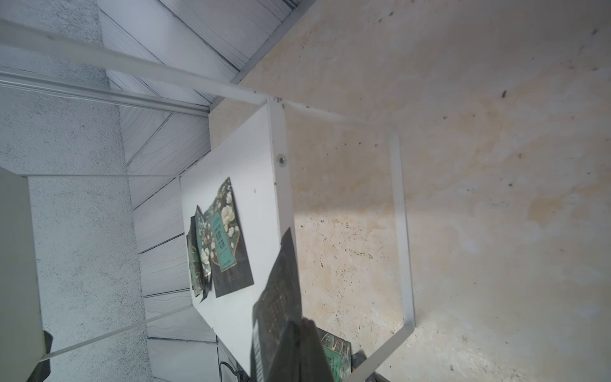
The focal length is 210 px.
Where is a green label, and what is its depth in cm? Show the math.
Location: (228, 261)
Edges: (212, 217), (229, 267)
Span in pixels = sqrt((229 - 212)**2 + (267 - 217)**2) = 53 px
Actual span ~ 5.4 cm
Depth = focal length * actual span / span in pixels = 210 * 5.4 / 53 = 21.4 cm
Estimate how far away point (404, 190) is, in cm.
23.1
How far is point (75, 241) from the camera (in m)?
0.56
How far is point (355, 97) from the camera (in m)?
0.27
